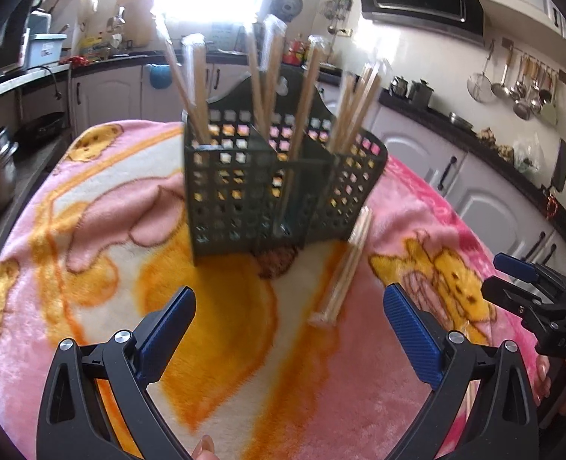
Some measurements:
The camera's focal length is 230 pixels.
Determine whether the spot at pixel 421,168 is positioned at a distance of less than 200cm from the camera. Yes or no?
Yes
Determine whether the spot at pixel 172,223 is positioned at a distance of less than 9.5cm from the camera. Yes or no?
No
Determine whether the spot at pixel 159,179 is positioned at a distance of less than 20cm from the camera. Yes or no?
No
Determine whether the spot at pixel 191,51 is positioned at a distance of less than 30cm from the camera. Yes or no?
Yes
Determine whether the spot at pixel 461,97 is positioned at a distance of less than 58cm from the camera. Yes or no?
No
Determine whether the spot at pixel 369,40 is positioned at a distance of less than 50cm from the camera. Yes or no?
No
